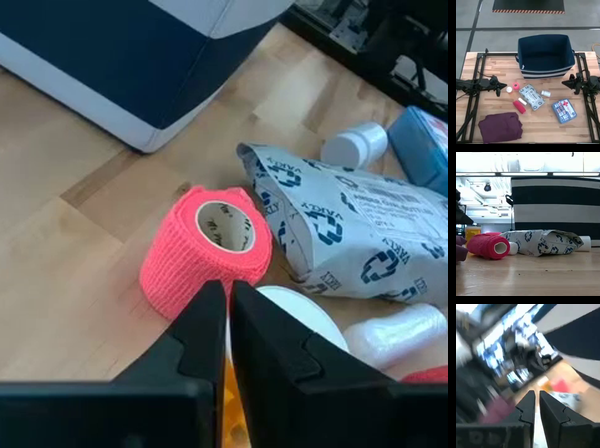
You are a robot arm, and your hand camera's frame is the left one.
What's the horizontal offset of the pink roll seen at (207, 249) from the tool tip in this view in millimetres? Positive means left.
4
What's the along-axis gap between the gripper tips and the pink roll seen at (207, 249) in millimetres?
59
